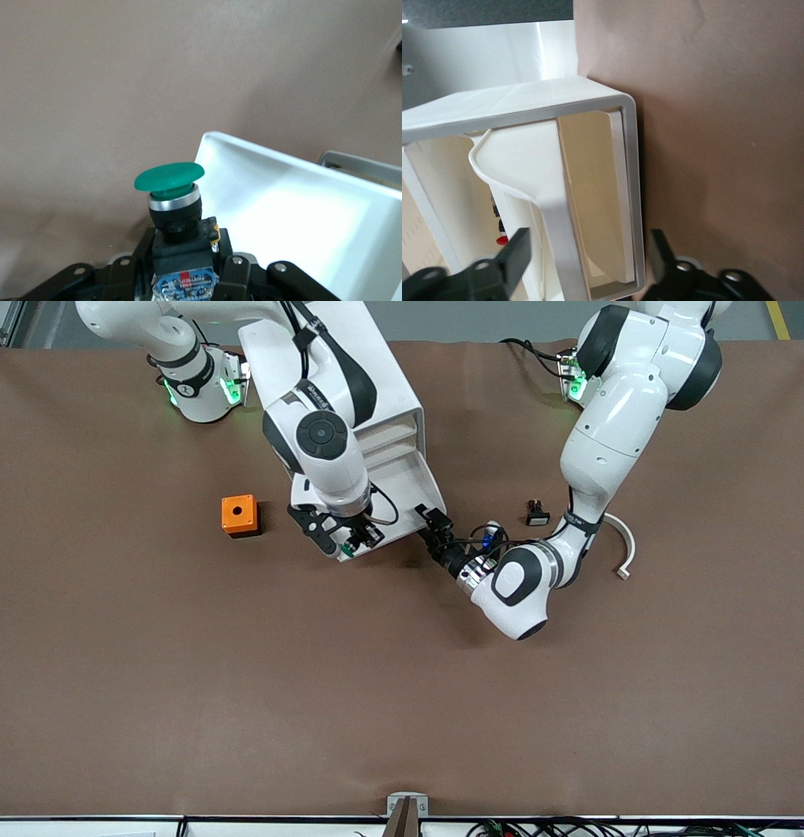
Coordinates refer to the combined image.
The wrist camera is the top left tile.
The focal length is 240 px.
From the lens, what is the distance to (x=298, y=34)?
273 mm

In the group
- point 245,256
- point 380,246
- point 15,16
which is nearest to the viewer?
point 245,256

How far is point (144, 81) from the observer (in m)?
0.281

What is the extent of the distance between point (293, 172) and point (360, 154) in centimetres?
13.4

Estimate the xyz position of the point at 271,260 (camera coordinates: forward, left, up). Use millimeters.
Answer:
(239, -69, -108)

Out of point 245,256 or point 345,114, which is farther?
point 345,114

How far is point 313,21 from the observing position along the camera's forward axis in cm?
27.0

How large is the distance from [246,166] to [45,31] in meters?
0.268

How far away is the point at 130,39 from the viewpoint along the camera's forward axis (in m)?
0.273

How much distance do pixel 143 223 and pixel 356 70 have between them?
31.7 centimetres

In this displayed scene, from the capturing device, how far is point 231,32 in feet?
0.894

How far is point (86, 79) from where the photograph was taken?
28.0cm

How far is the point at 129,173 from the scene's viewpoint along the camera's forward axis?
298 millimetres

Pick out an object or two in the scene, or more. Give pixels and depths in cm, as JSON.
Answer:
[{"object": "button", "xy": [170, 178], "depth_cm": 13.4}]

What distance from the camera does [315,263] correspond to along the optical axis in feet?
0.752

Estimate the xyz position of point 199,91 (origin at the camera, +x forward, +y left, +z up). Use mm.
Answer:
(283, 3, 70)

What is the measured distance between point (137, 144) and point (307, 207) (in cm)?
19.7

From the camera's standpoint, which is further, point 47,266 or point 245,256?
point 47,266
